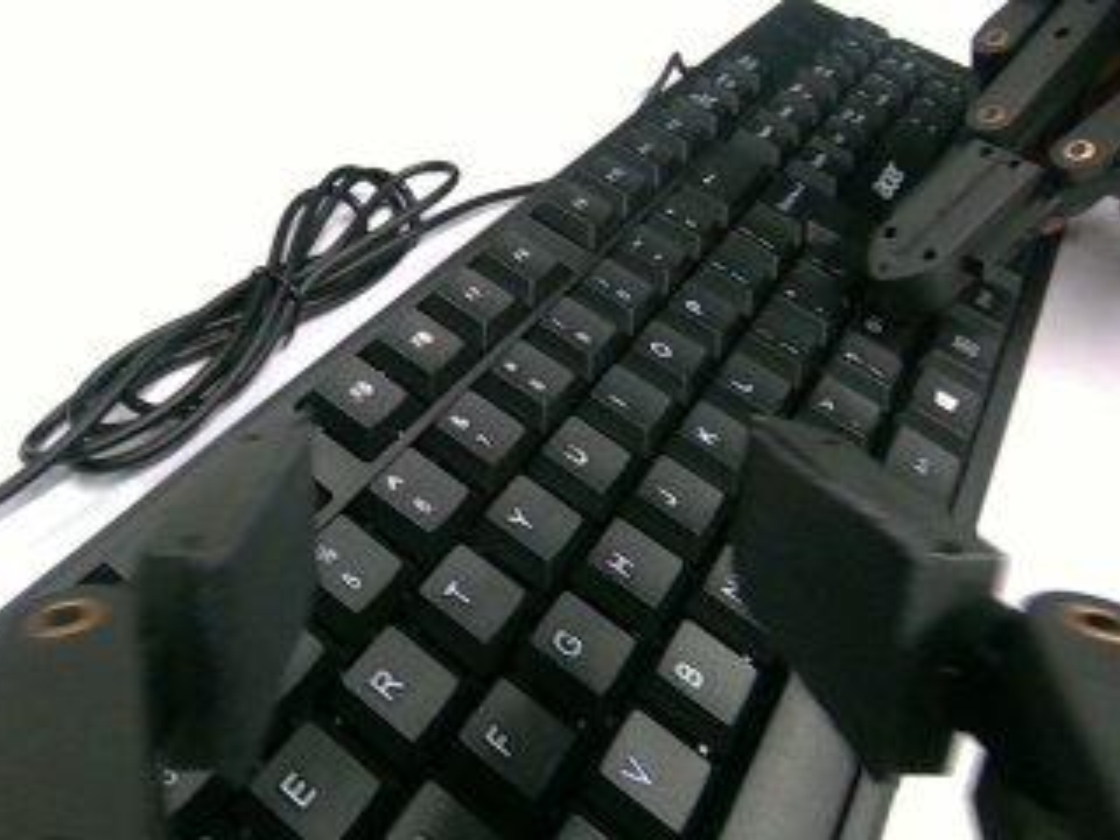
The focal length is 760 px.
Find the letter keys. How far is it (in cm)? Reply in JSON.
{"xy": [544, 526], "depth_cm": 13.7}
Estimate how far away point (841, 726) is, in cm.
7.8
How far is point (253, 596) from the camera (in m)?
0.074
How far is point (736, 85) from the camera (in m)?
0.251
